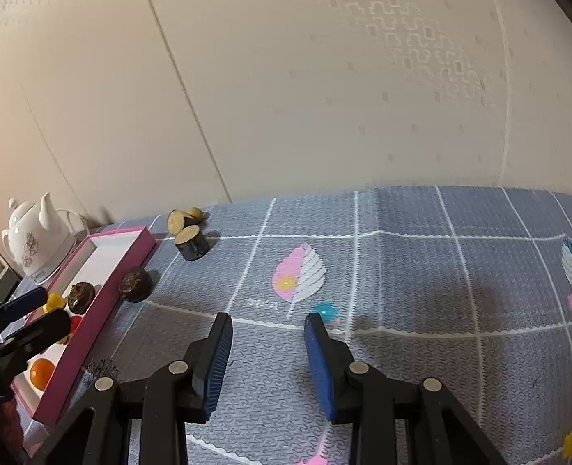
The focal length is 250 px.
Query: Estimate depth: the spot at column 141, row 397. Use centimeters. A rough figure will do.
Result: roughly 6 cm
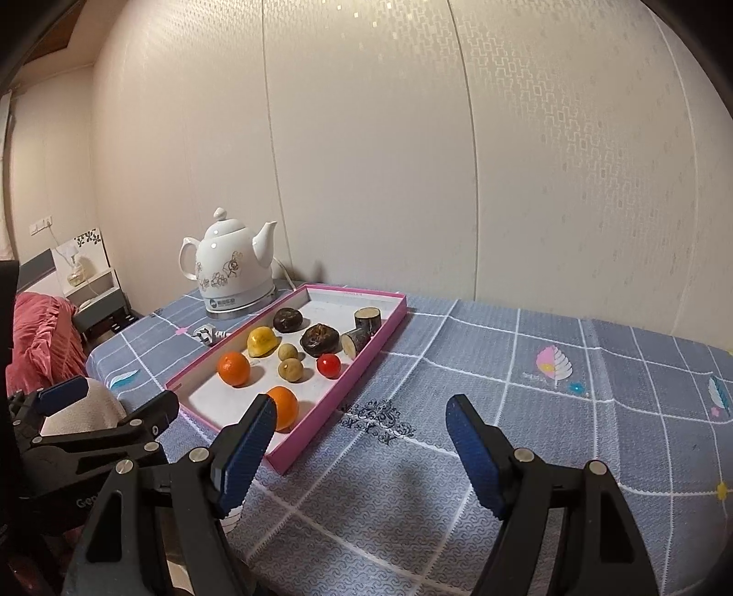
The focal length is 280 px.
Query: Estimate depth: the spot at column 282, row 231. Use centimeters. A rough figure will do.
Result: roughly 58 cm
